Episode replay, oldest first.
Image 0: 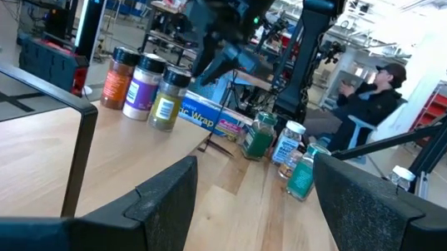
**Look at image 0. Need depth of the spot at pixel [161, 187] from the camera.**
about 0.075 m

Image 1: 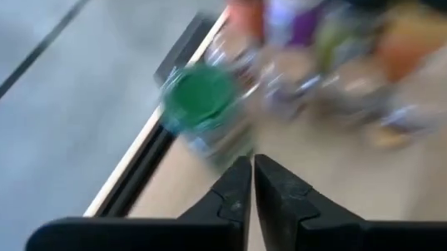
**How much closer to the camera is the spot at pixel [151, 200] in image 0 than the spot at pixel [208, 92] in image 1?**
0.080 m

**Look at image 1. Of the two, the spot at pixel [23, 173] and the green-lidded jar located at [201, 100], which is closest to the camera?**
the green-lidded jar located at [201, 100]

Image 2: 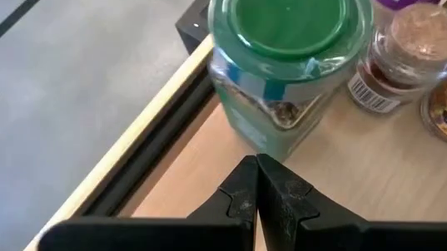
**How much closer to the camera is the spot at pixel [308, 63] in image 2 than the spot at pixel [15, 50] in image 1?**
1.546 m

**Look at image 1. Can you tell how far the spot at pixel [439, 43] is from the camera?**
about 0.181 m

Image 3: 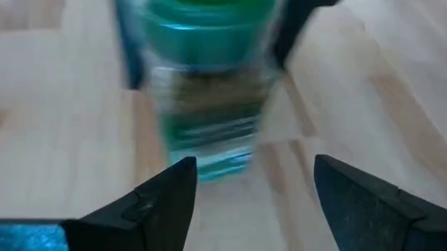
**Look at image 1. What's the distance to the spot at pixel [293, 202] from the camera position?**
about 0.066 m

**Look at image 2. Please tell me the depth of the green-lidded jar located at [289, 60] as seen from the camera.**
about 0.076 m

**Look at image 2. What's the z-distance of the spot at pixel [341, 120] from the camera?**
about 0.162 m

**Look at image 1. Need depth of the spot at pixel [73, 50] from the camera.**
about 1.536 m

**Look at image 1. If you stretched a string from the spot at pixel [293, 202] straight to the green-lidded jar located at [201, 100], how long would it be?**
about 0.092 m

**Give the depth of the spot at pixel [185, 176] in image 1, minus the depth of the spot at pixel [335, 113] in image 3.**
0.048 m

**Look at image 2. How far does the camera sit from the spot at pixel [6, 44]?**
about 1.358 m

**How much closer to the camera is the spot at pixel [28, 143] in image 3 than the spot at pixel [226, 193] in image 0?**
0.297 m

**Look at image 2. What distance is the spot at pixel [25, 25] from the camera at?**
about 1.374 m

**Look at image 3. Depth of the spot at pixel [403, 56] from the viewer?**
about 0.229 m

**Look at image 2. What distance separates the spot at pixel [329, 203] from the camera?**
about 0.065 m

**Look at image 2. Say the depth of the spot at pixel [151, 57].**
about 1.211 m

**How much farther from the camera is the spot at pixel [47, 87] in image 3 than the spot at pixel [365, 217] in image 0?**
0.111 m

